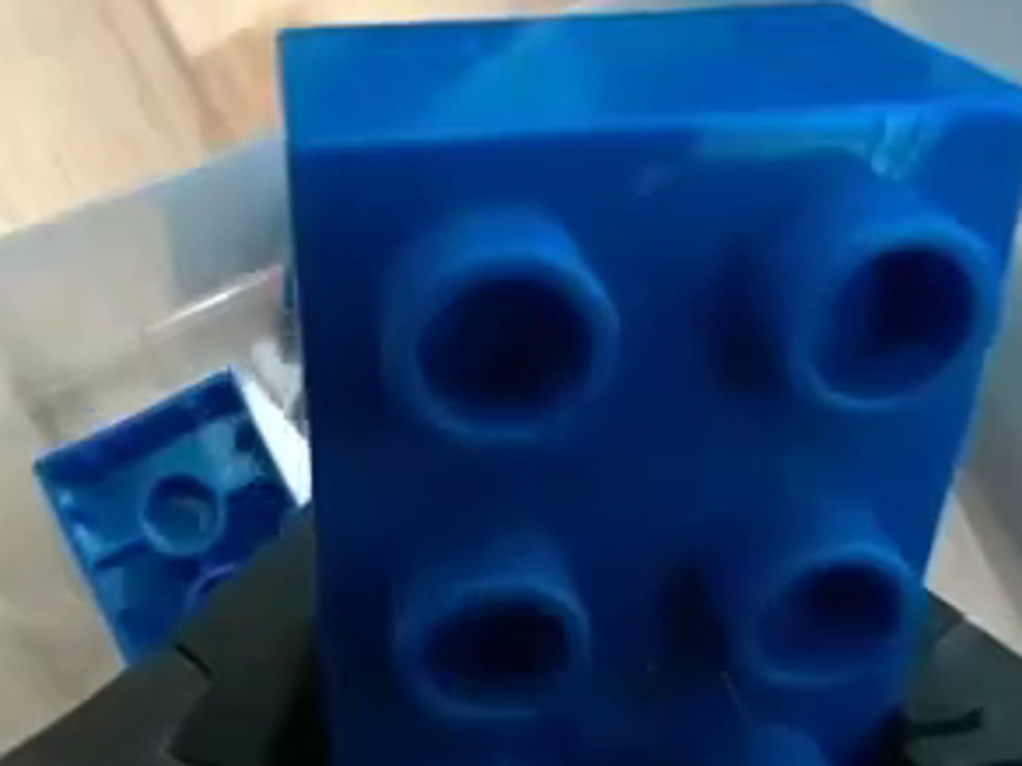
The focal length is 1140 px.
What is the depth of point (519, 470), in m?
0.059
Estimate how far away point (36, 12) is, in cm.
20.3
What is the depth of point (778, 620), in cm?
6.3
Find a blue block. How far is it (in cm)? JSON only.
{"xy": [652, 215], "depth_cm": 5.3}
